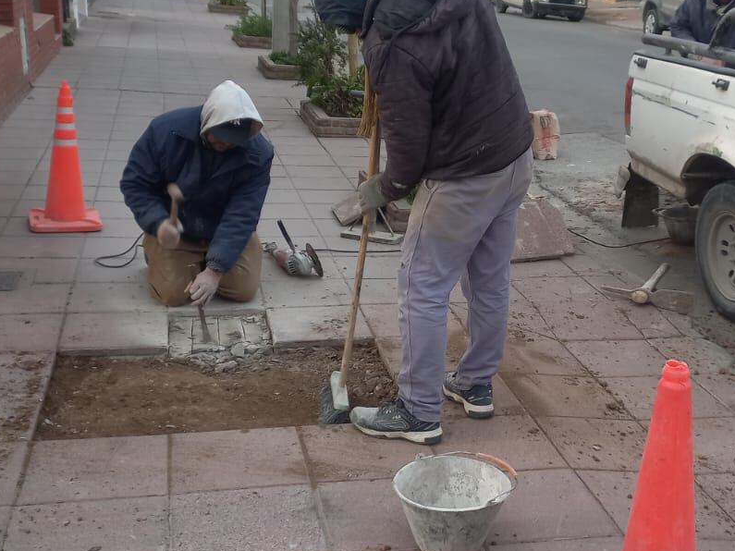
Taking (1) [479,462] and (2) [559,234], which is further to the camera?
(2) [559,234]

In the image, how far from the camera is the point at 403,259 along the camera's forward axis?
388 cm

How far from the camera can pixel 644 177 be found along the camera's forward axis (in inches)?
256

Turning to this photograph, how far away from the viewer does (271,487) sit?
3.70 meters

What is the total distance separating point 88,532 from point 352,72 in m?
7.96

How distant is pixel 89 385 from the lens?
460 centimetres

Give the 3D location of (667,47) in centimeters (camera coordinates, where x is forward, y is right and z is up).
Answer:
(656, 192, 146)

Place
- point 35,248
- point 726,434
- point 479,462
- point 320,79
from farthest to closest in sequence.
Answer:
point 320,79 > point 35,248 > point 726,434 > point 479,462

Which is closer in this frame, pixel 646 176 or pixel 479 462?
pixel 479 462

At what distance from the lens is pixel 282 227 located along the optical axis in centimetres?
625

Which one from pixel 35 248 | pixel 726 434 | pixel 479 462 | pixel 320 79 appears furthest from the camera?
pixel 320 79

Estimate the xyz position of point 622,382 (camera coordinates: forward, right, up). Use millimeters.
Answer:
(4707, 1148, -480)

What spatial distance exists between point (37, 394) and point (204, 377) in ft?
2.28

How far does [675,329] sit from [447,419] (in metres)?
1.71

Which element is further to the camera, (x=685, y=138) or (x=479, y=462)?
(x=685, y=138)

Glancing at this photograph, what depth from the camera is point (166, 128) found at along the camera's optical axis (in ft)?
16.7

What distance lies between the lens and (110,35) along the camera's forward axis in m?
19.9

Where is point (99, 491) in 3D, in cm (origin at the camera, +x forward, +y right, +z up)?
(367, -88, -71)

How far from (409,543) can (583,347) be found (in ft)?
6.60

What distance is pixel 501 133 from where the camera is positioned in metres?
3.71

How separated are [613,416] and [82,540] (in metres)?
2.13

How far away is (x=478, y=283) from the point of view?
412 cm

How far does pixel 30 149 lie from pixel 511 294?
5.02 metres
